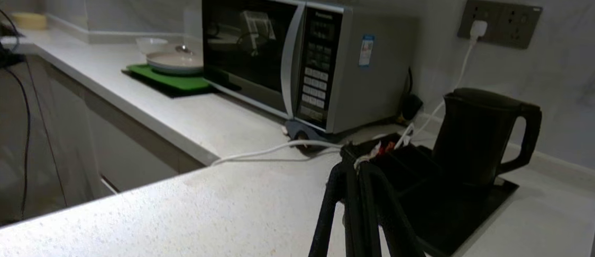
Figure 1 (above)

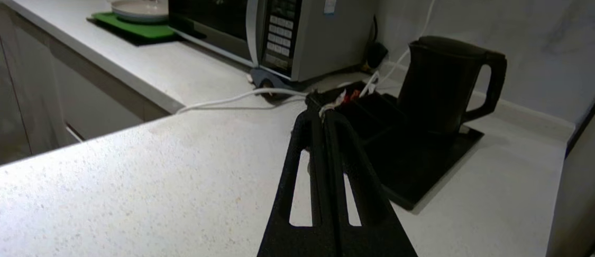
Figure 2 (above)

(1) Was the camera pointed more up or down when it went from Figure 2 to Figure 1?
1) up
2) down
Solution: 1) up
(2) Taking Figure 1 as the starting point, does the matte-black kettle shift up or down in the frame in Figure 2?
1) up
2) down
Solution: 1) up
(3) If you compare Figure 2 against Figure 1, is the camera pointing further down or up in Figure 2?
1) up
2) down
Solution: 2) down
